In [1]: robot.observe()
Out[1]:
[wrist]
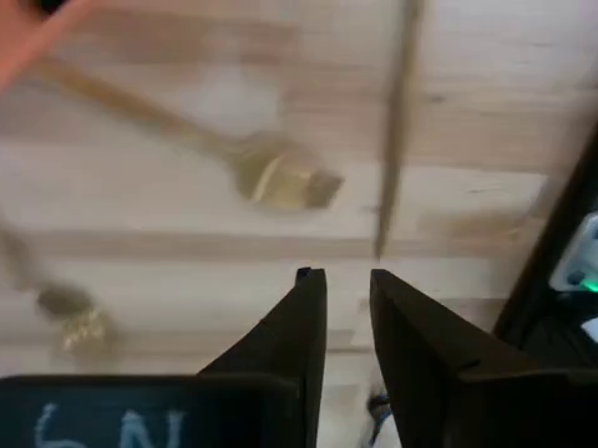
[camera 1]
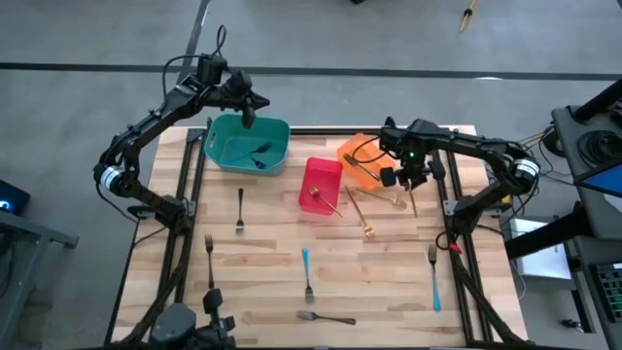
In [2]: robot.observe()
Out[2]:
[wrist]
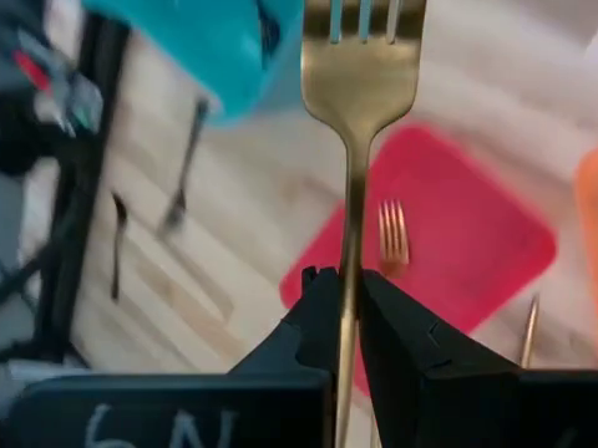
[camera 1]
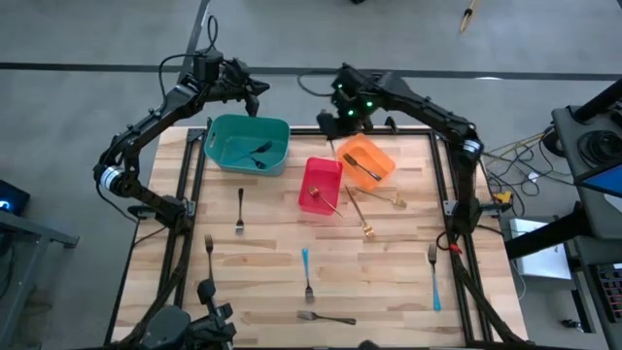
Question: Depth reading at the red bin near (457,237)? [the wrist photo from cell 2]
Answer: It's roughly 314 millimetres from the lens.

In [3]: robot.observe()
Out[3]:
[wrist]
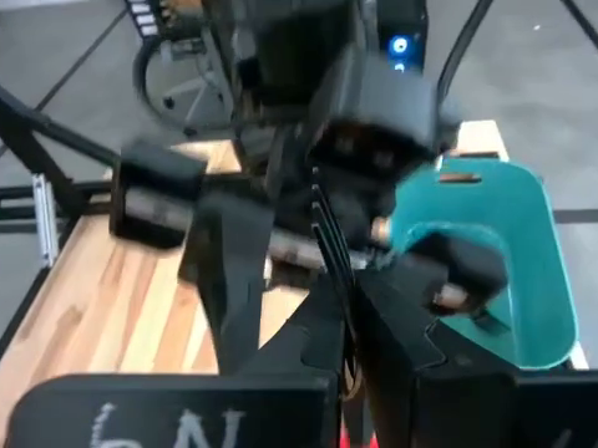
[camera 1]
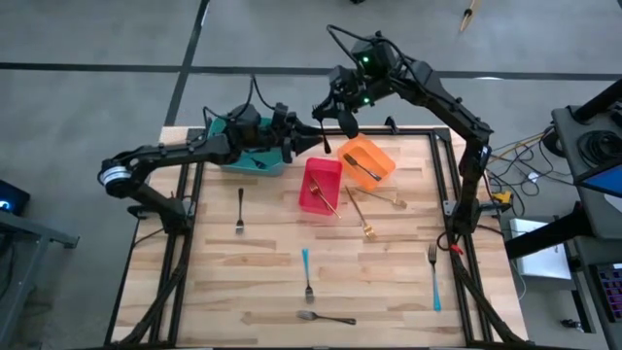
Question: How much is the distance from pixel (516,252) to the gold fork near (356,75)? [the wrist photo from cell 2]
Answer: I'd say 248 millimetres.

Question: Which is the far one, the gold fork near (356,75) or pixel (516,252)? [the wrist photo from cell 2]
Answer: Pixel (516,252) is further away.

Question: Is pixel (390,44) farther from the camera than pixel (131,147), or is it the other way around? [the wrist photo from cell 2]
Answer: Pixel (131,147) is farther.

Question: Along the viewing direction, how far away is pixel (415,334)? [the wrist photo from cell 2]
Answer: 70 millimetres, roughly.

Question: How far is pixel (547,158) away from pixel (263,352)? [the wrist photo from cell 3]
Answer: That's roughly 2076 millimetres.

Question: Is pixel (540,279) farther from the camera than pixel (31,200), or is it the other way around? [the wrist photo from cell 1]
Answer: That would be pixel (540,279).

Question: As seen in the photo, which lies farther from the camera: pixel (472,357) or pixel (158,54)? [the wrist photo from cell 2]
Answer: That would be pixel (158,54).

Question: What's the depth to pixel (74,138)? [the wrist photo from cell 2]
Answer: Its depth is about 526 millimetres.

